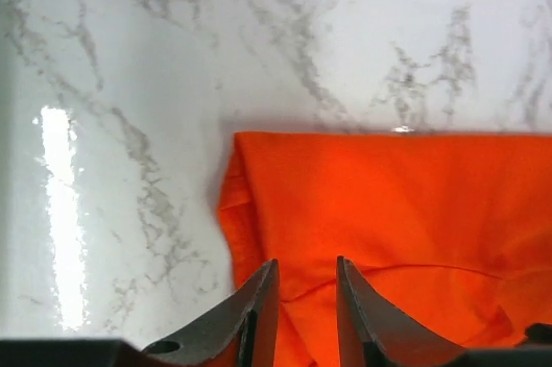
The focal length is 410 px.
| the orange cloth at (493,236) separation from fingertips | 8.2in |
